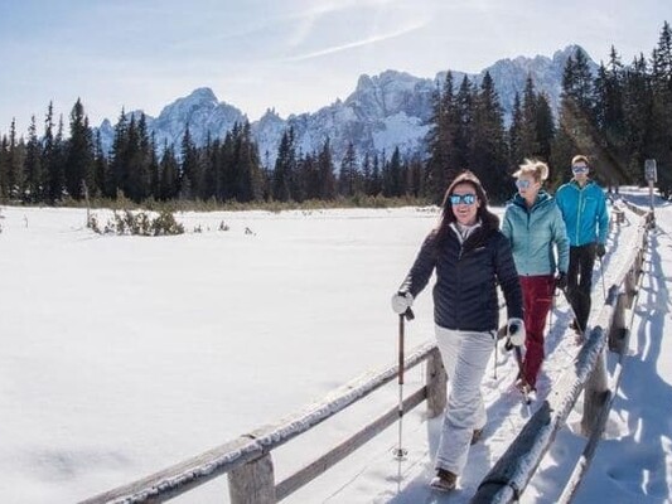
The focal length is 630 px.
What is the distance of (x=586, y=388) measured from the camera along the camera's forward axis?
4843 millimetres

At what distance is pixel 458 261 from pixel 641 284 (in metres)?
8.57

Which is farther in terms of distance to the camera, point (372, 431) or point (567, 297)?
point (567, 297)

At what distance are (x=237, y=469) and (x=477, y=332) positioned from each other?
6.24ft

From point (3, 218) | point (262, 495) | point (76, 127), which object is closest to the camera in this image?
point (262, 495)

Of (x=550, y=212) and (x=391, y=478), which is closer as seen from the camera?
(x=391, y=478)

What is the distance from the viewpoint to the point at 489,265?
4117mm

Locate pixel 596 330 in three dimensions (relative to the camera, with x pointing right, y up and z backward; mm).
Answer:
(2092, -631, -4936)

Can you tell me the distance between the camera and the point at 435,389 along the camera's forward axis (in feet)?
17.9

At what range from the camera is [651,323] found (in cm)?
857

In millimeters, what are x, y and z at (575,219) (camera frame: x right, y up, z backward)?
(2922, 392, -7520)

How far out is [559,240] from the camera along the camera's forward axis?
5730 millimetres

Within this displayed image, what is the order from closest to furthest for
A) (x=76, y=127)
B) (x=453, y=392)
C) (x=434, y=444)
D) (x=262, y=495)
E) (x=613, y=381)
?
(x=262, y=495)
(x=453, y=392)
(x=434, y=444)
(x=613, y=381)
(x=76, y=127)

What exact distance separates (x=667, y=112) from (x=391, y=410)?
170 ft

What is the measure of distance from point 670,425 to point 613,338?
1.99 m

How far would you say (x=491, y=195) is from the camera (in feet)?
171

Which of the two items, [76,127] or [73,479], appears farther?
[76,127]

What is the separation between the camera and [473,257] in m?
4.10

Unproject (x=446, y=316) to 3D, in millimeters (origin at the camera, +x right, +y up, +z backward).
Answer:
(755, -441, -4221)

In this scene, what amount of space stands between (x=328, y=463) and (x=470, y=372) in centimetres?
109

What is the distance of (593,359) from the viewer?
4418 millimetres

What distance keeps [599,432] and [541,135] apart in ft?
218

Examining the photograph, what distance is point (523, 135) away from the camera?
184ft
